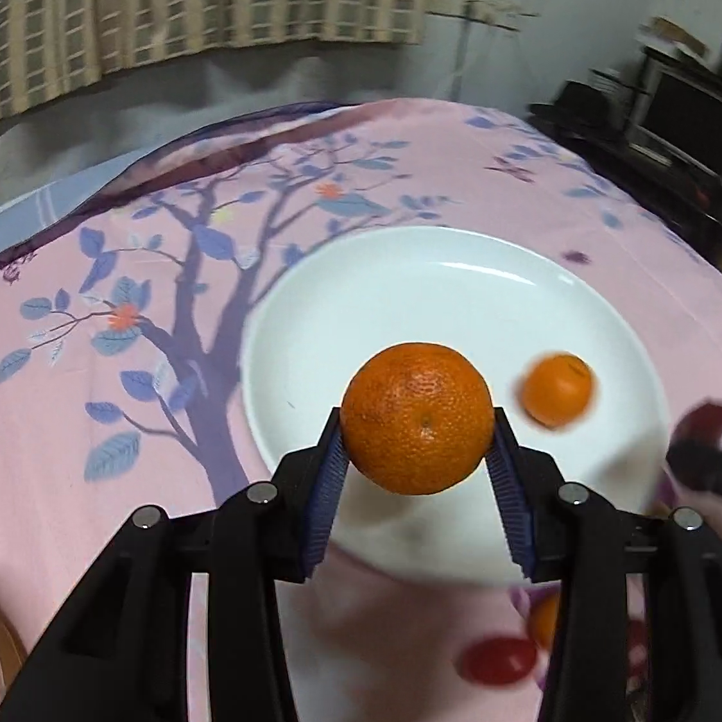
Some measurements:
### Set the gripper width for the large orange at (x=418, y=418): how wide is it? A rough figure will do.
4 cm wide.

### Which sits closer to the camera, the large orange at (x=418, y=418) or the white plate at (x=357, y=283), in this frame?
The large orange, by the look of it.

